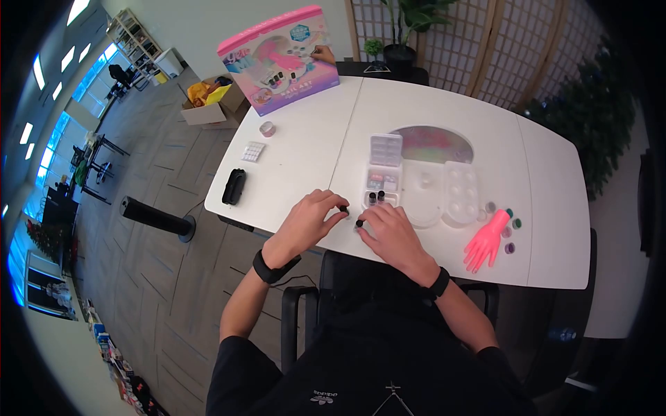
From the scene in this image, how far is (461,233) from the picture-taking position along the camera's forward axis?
0.440 m

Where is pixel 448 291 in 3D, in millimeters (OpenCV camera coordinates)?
(226, 168, 334)

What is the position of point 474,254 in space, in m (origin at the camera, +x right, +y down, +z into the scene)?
(0.351, 0.124, 0.419)

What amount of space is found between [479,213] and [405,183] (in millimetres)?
214

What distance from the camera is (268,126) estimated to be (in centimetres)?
64.3

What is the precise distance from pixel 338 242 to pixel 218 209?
0.392 m

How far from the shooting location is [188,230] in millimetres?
1541

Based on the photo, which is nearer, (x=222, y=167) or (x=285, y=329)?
(x=285, y=329)

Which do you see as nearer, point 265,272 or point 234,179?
point 265,272

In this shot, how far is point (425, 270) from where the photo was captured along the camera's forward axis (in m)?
0.333

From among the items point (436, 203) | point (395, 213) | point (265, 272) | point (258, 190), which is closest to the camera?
point (265, 272)

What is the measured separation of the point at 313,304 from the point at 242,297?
1.305ft

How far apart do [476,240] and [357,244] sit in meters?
0.300

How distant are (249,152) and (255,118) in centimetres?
15.5

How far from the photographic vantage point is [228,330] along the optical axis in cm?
32.9

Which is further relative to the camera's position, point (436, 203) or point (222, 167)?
point (222, 167)

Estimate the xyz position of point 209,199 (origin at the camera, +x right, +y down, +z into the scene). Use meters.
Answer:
(-0.398, -0.012, 0.627)

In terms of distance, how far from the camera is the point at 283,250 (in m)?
0.350

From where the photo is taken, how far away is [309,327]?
0.649m

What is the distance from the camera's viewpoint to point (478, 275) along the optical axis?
0.397 m

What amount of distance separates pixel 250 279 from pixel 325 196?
0.672 feet

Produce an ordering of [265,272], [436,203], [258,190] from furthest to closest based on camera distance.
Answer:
[258,190]
[436,203]
[265,272]

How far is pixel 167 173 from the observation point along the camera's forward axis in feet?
6.285
